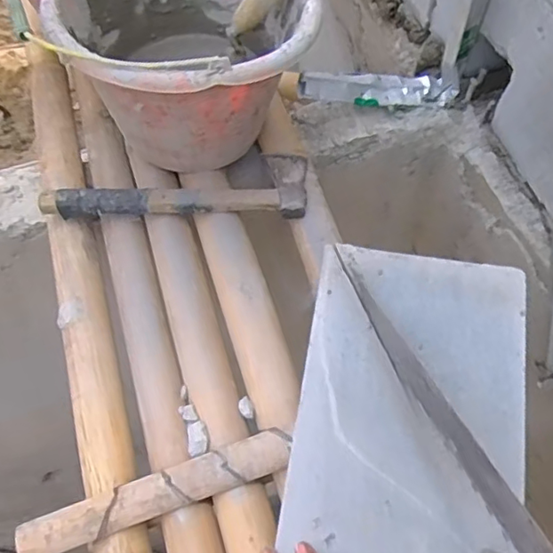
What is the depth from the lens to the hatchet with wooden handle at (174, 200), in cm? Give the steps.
Opposite edges: (40, 195), (306, 193)
True size across the line of sight ≈ 34.0 cm
Size in the image = sqrt((306 - 40)^2 + (195 - 193)^2) = 266 px
Focal length ≈ 580 px
Depth = focal length * true size / size in the image = 580 * 34.0 / 266 = 74.1 cm
